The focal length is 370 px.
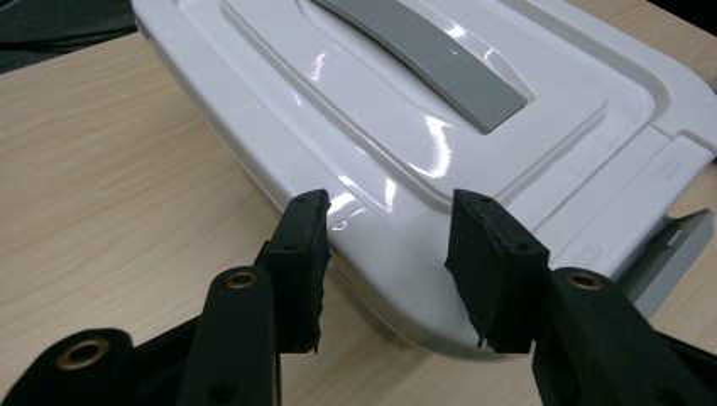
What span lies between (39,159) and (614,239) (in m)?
0.38

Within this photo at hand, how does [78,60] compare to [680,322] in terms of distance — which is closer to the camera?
[680,322]

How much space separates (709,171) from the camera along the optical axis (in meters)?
0.29

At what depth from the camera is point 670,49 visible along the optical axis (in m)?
0.38

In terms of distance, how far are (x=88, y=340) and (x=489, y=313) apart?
77mm

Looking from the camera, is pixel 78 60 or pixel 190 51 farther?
pixel 78 60

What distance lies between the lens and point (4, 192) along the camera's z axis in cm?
26.8

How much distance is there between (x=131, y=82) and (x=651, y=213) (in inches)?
15.45

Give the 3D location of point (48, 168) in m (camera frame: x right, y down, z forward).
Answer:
(-0.239, -0.027, 0.281)

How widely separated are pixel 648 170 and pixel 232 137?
0.19 metres

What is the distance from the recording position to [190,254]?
0.25 m

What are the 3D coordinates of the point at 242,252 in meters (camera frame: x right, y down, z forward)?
(-0.078, 0.034, 0.248)

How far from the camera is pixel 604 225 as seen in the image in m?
0.14

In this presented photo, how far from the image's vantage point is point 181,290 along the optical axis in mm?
234

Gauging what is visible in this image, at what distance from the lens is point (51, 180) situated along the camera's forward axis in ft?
0.90

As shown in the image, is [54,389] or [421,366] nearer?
[54,389]

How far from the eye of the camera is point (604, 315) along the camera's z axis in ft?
0.20

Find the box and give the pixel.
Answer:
[423,109]
